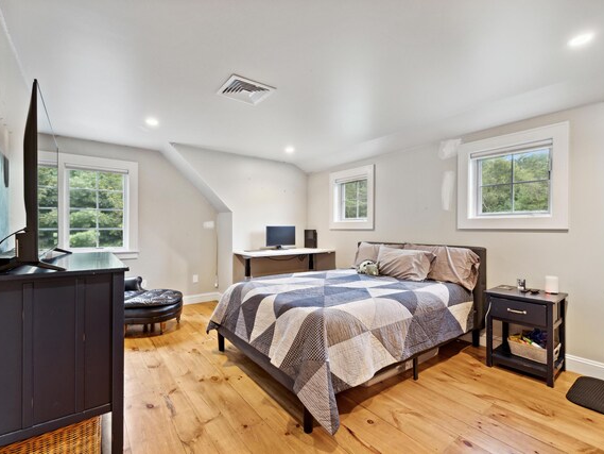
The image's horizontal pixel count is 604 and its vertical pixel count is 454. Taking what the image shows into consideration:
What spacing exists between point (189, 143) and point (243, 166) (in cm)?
93

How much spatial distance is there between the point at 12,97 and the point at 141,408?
7.22ft

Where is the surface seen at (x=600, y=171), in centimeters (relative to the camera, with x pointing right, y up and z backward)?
(243, 45, -236)

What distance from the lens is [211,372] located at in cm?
258

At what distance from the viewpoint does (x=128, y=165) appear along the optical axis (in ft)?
14.2

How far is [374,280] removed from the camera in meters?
3.16

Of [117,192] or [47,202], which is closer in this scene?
[47,202]

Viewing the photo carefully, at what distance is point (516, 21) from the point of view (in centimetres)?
161

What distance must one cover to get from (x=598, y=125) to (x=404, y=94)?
158cm

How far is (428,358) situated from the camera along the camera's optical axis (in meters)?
2.75

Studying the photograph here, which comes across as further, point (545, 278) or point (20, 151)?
point (545, 278)

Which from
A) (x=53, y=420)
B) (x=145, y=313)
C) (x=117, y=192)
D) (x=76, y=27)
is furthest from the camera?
(x=117, y=192)

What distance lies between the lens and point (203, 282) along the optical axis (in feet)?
16.2

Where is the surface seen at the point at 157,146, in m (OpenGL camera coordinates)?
(-2.02, 1.13, -4.31)

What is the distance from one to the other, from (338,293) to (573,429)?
1.66 meters

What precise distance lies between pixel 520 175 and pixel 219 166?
379 centimetres

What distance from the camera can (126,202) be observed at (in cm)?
437

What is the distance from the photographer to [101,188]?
424 centimetres

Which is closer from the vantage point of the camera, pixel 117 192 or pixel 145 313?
pixel 145 313

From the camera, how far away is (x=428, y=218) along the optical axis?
3626mm

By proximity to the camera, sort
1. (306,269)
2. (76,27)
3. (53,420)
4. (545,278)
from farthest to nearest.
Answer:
(306,269) > (545,278) > (76,27) > (53,420)

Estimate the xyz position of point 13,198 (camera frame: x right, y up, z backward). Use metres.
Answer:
(-1.87, 0.19, -2.03)

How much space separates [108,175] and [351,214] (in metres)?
3.57
